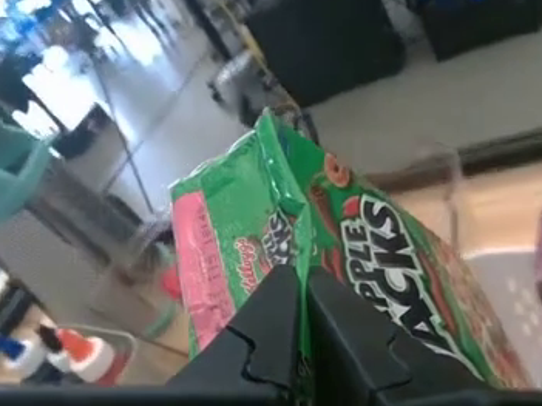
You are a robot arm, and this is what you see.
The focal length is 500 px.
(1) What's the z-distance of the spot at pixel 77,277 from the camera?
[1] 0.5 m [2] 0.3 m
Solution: 1
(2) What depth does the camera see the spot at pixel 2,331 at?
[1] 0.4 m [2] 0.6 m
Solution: 2
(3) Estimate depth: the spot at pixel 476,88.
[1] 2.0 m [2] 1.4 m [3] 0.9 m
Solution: 1
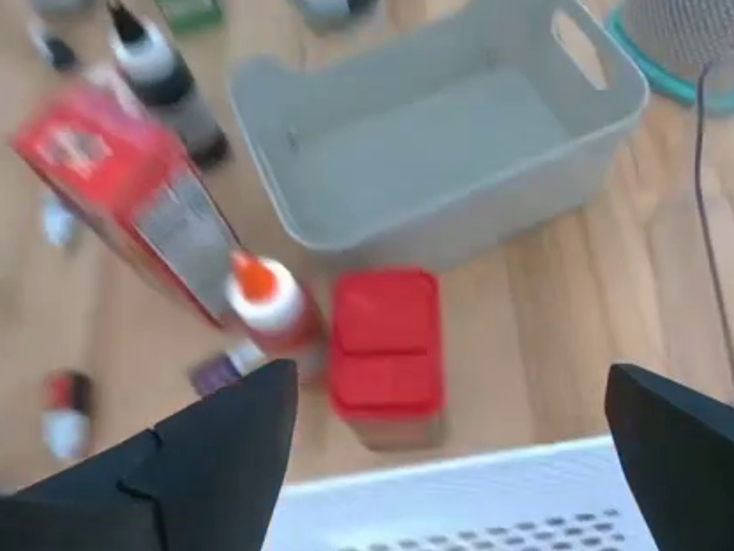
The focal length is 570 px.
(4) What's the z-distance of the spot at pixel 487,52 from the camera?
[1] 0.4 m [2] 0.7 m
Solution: 1
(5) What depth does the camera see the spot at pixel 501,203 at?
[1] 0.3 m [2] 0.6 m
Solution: 1
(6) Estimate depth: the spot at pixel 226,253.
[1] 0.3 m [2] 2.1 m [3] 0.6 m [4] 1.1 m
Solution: 1
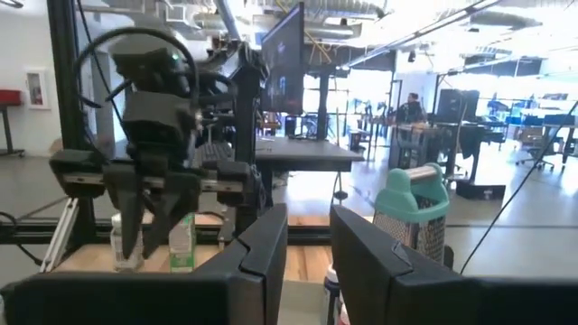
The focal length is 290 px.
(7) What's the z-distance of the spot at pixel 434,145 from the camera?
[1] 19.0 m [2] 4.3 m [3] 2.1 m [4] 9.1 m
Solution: 2
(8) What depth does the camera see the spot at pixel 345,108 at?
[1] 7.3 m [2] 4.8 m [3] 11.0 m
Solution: 2
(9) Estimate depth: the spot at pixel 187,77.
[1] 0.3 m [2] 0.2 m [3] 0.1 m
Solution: 1
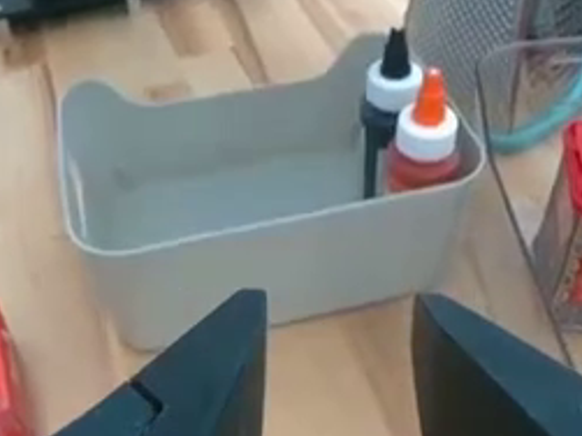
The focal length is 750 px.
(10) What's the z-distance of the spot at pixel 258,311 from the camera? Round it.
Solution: 0.1 m
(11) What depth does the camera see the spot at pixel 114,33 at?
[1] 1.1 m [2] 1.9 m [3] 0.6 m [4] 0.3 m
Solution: 3
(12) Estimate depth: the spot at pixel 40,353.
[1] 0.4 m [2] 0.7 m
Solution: 1
